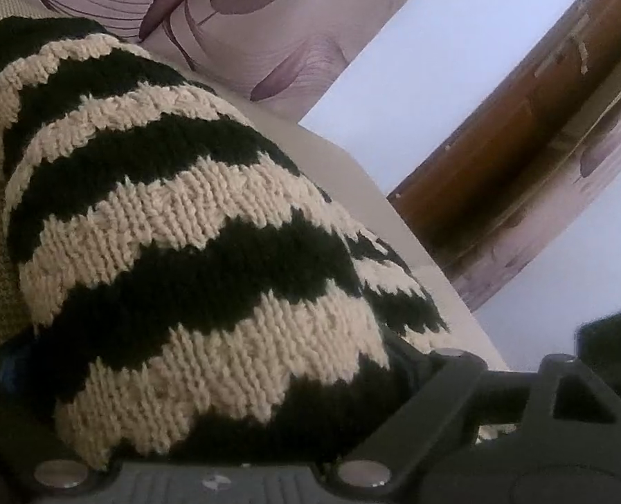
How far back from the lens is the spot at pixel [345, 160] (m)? 0.656
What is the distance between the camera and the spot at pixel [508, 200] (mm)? 1286
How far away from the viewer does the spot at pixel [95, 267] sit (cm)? 9.9
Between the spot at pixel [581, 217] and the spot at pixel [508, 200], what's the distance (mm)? 442
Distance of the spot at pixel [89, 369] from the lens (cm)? 9.4
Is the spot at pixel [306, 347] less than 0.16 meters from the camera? Yes.
